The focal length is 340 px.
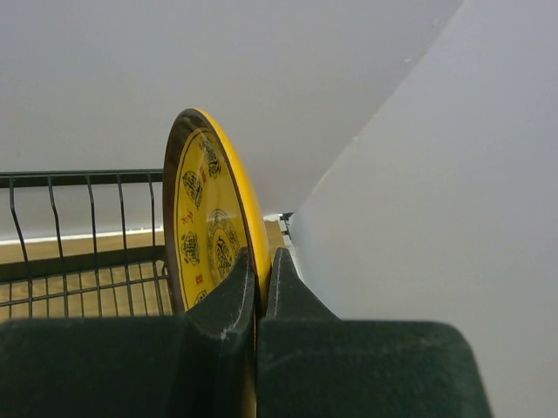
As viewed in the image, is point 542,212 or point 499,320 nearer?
point 542,212

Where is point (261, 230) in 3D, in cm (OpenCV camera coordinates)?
(-0.7, 0.7, 12.0)

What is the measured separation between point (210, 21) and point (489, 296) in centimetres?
34.4

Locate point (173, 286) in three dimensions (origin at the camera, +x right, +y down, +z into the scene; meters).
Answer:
(-0.075, 0.053, 0.240)

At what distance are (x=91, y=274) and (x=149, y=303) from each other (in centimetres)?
8.4

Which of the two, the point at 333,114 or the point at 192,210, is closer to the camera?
the point at 192,210

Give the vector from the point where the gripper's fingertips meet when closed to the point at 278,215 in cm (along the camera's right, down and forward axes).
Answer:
(0.1, -1.1, 47.2)

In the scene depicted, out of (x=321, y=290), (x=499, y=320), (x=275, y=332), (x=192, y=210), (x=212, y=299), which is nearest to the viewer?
(x=275, y=332)

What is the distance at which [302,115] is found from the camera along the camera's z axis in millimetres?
394

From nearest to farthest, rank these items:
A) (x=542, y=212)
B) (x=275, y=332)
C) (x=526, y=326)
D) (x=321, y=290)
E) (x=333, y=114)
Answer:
(x=275, y=332) → (x=542, y=212) → (x=526, y=326) → (x=333, y=114) → (x=321, y=290)

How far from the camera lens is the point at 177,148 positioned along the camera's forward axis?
0.205m

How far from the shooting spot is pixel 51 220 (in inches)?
17.07

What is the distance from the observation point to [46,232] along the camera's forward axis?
44.6 cm

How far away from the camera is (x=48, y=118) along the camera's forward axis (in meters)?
0.303

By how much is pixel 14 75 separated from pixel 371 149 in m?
0.366

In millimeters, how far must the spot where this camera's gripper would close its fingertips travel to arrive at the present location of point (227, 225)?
41

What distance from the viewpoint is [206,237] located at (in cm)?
21.1

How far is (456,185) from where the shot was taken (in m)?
0.336

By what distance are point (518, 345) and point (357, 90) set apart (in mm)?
294

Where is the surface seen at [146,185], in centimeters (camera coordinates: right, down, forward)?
(-16.8, -3.2, 42.7)

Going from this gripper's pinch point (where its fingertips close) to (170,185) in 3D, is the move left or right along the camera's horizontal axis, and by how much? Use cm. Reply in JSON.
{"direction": "left", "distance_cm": 6.7}

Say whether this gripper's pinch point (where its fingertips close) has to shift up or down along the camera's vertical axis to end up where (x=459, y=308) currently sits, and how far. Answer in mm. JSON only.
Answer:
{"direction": "down", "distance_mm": 81}

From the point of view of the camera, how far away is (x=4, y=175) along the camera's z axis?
241 mm

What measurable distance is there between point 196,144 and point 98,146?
0.217 meters

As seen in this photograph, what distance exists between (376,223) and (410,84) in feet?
0.562

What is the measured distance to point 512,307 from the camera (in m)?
0.302

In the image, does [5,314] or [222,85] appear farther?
[5,314]
